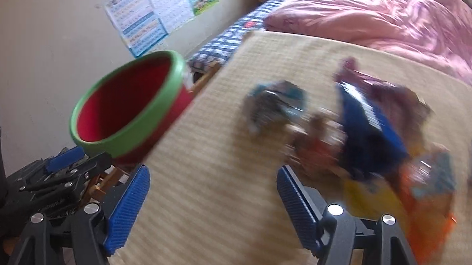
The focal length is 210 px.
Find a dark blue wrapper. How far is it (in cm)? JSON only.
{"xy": [366, 130], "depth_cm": 14.1}
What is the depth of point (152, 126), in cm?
26.5
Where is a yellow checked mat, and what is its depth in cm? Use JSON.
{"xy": [205, 241], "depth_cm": 18.3}
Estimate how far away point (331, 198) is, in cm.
17.0
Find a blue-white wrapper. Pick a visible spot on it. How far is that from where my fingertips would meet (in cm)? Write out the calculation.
Where the fingertips would meet: at (214, 173), depth ~ 12.9 cm
Blue-white wrapper: at (275, 100), depth ~ 23.7 cm
Ahead = object depth - fingertip depth = 23.7 - 12.9 = 10.8 cm
Right of the fingertips ~ 7.4 cm
Down from the fingertips ~ -5.5 cm
Total distance = sqrt(ahead**2 + right**2 + down**2) = sqrt(10.8**2 + 7.4**2 + (-5.5)**2) = 14.2 cm
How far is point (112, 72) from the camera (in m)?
0.415
